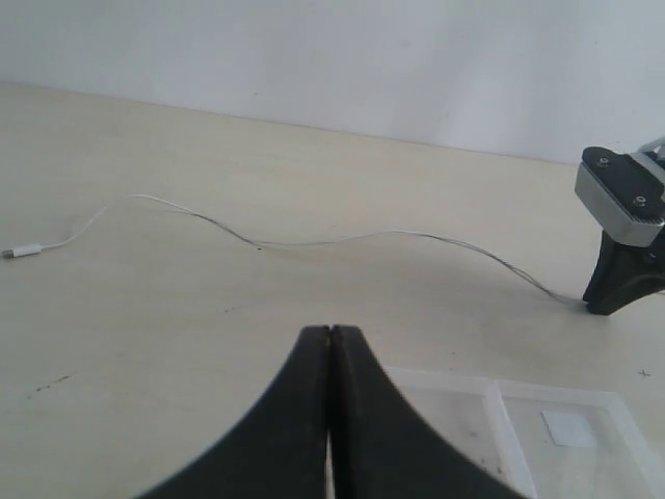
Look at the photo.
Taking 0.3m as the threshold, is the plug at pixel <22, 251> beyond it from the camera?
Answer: yes
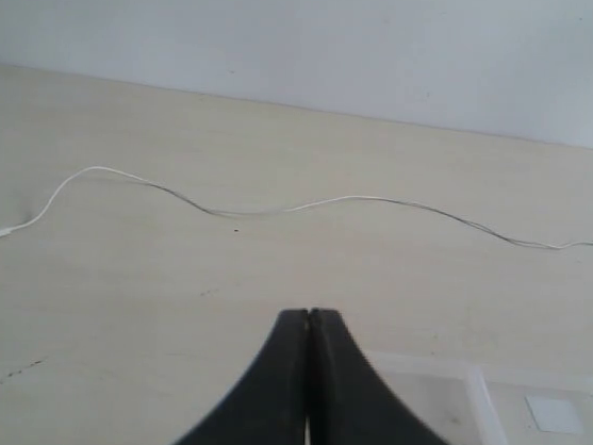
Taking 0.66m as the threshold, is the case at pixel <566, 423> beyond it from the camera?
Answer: no
